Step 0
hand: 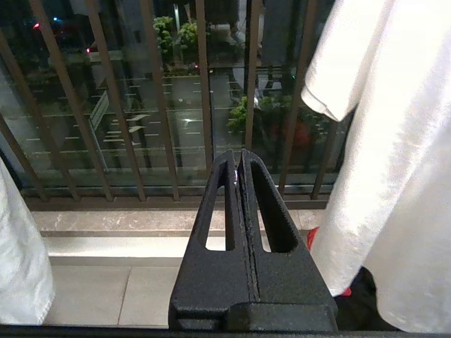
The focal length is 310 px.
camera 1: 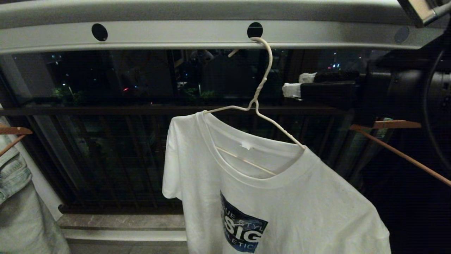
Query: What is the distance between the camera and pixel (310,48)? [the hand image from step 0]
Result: around 838 millimetres
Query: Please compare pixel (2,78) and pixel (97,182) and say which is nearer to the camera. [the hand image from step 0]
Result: pixel (2,78)
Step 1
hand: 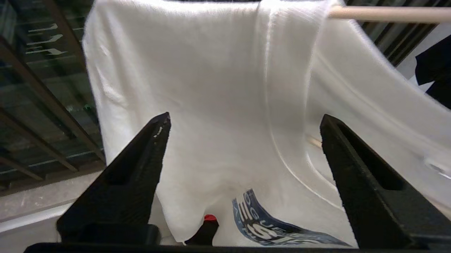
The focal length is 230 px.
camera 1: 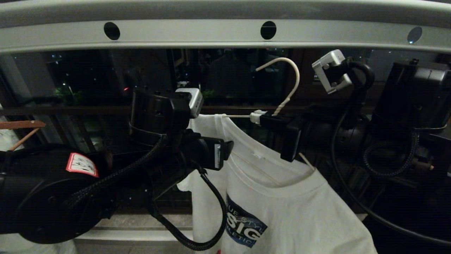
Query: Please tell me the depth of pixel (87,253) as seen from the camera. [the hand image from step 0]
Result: around 1291 millimetres
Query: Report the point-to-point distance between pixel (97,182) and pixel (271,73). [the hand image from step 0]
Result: around 791 millimetres
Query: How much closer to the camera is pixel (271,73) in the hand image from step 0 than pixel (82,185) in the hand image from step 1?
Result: 143 millimetres
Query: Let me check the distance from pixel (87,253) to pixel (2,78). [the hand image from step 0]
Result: around 758 millimetres
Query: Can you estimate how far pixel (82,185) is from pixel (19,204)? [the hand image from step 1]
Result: around 248 millimetres
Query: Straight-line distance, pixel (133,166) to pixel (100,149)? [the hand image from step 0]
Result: around 131 millimetres
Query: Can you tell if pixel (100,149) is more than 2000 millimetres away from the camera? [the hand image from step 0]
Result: no
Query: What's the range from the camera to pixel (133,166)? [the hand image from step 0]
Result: around 1132 millimetres
